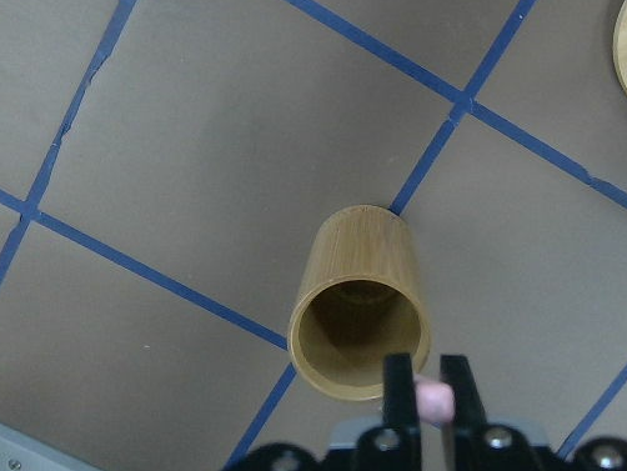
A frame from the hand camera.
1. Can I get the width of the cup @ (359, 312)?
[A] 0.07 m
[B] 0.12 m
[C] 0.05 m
[A] 0.07 m
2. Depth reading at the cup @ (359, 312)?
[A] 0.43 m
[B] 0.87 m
[A] 0.43 m
